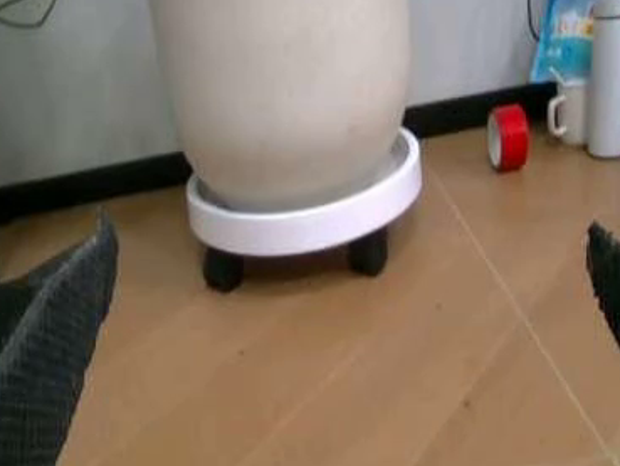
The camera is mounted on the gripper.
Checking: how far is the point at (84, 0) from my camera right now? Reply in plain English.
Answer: The z-distance from the camera to the point at (84, 0) is 118.6 cm.
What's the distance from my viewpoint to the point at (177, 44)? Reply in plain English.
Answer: The z-distance from the camera to the point at (177, 44) is 75.6 cm.
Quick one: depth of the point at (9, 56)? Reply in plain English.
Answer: Along the camera's viewing axis, the point at (9, 56) is 120.6 cm out.
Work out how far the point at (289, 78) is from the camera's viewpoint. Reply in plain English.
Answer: From the lens, the point at (289, 78) is about 70.7 cm away.
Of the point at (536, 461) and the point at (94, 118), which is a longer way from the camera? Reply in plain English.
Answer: Seen from the camera, of the point at (536, 461) and the point at (94, 118) the further one is the point at (94, 118).
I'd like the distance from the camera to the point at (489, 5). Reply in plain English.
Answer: In this image, the depth of the point at (489, 5) is roughly 123.1 cm.
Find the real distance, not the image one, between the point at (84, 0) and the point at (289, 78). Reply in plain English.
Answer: The distance separating the point at (84, 0) and the point at (289, 78) is roughly 71.4 cm.
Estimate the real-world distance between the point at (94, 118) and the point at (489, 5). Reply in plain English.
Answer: The distance of the point at (94, 118) from the point at (489, 5) is about 92.8 cm.
